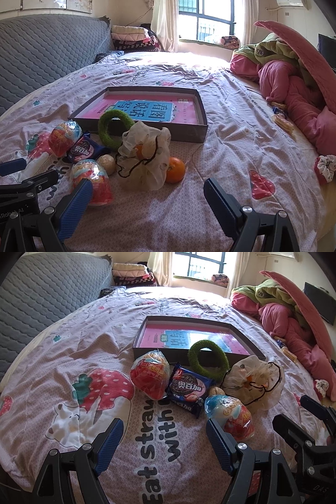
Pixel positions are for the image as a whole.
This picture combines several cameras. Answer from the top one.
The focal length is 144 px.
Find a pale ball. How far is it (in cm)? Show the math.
Location: (107, 161)
Opposite edges: (102, 155), (114, 171)
Size in the image = √((114 - 102)² + (171 - 155)²) = 20 px
Actual size ≈ 3.0 cm
Depth = focal length · actual size / size in the image = 144 · 3.0 / 20 = 21.6 cm
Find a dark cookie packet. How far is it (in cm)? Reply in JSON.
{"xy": [84, 150], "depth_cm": 22.0}
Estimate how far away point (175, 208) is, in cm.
16.4
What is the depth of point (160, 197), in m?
0.178
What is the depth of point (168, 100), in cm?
40.9
